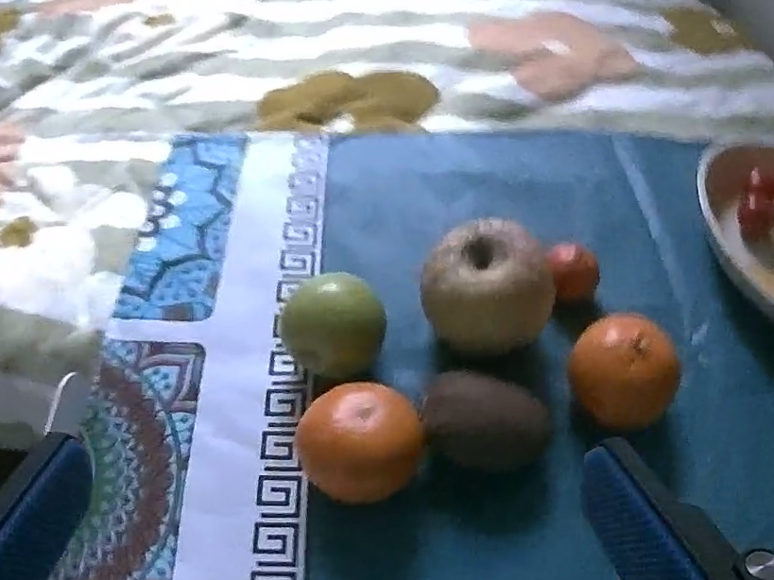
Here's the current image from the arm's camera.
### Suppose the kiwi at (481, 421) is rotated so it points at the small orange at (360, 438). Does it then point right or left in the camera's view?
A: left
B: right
A

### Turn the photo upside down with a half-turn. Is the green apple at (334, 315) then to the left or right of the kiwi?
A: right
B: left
A

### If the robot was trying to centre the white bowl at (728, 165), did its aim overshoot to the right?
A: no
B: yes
A

